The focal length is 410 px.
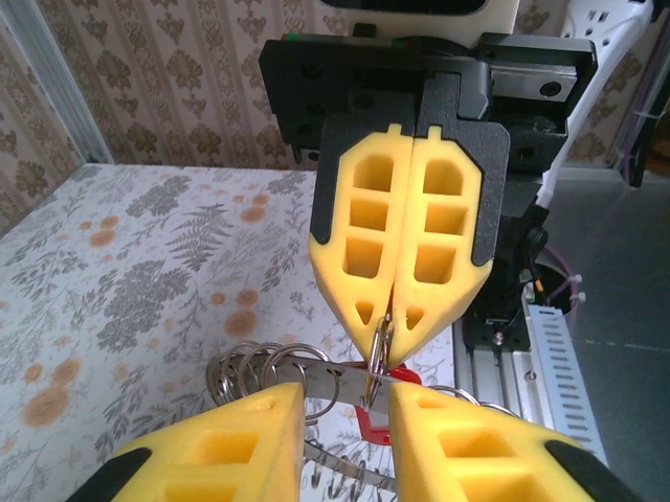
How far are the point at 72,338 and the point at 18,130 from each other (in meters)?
0.452

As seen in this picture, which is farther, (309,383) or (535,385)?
(535,385)

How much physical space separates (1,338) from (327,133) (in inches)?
23.16

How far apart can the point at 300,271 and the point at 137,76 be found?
508 mm

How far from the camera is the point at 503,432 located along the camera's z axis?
0.068 metres

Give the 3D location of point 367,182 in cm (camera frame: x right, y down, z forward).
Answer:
(0.9, -2.1, 12.5)

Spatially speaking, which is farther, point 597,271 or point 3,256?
point 3,256

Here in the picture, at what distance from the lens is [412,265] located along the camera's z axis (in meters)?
0.111

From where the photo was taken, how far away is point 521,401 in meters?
0.411

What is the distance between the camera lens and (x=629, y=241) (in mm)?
572

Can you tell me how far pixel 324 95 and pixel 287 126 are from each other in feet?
0.069

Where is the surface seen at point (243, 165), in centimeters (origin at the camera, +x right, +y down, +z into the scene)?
(-19.8, -17.9, 84.7)

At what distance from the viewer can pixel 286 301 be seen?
0.526 m

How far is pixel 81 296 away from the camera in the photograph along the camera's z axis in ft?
1.806

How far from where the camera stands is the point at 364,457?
0.382 m

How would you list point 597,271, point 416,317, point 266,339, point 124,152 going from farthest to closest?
point 124,152, point 597,271, point 266,339, point 416,317

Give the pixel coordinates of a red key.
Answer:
[376, 434]

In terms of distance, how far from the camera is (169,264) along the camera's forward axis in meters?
0.588
